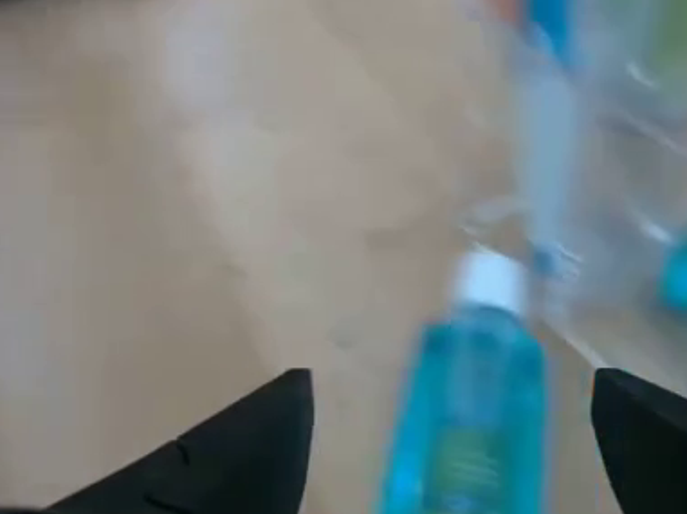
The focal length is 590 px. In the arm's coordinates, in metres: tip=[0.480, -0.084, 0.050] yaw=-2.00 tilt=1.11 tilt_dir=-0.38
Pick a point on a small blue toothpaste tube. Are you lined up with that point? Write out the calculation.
Small blue toothpaste tube: pixel (458, 449)
Going straight down, the gripper lands at: (454, 472)
Error right in the picture ~ 0.001 m
Error up in the picture ~ 0.005 m
Picture right, in the arm's axes = (cos(yaw), sin(yaw)) = (cos(-2.00), sin(-2.00)) = (-0.416, -0.909)
Picture up, in the arm's axes = (-sin(yaw), cos(yaw)) = (0.909, -0.416)
Move = error right * picture right + error up * picture up = 0.001 * (-0.416, -0.909) + 0.005 * (0.909, -0.416) = (0.004, -0.003) m
New position = tip + move = (0.480, -0.084) + (0.004, -0.003) = (0.484, -0.087) m
Distance to move = sqrt(0.004**2 + (-0.003)**2) = 0.005 m
Lined up (within 0.02 m)? 0.005 < 0.02, so yes
